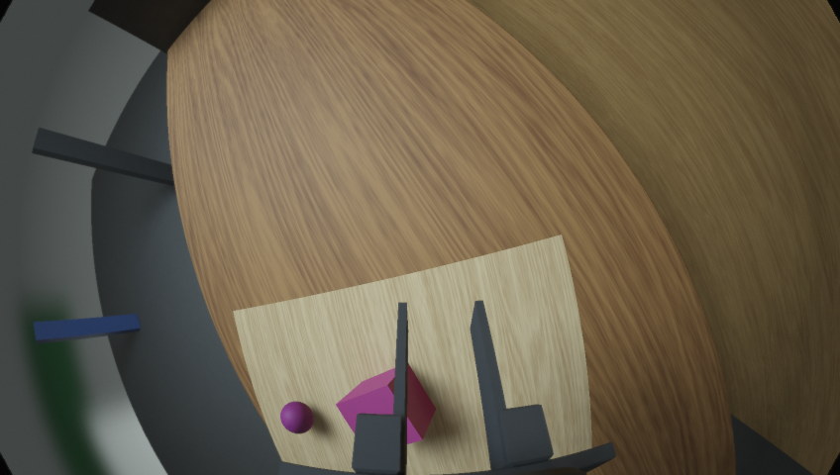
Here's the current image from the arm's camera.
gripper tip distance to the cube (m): 0.13
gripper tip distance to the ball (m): 0.25
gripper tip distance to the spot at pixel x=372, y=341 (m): 0.17
